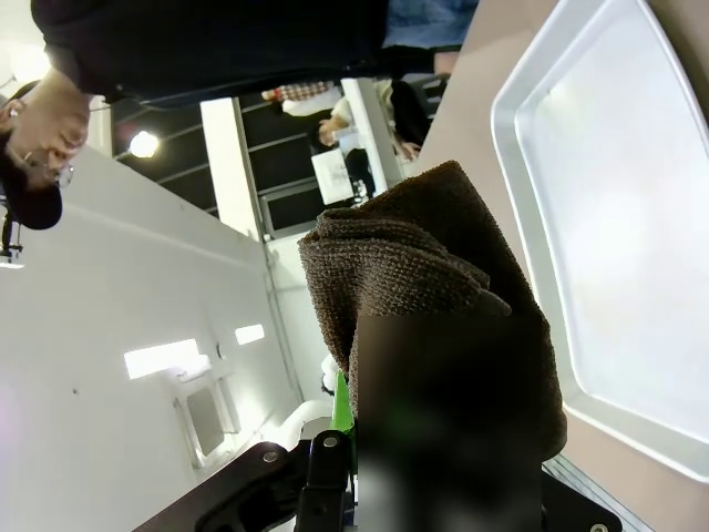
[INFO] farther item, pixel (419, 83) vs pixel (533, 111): pixel (419, 83)
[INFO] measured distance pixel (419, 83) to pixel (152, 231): 7.7 ft
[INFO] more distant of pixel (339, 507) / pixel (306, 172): pixel (306, 172)
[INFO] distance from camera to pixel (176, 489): 7.5 ft
